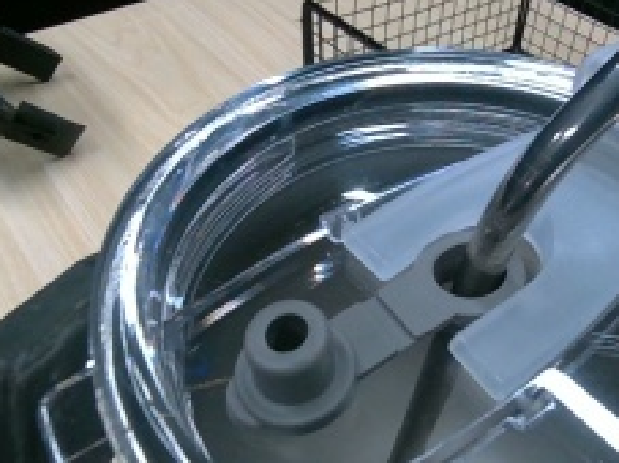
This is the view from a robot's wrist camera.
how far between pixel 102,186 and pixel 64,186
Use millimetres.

23 millimetres

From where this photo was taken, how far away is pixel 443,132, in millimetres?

103 millimetres

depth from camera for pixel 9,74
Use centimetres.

47.0 centimetres

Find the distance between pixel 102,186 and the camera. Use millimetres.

379 millimetres

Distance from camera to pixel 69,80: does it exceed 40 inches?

No

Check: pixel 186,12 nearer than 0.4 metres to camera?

No

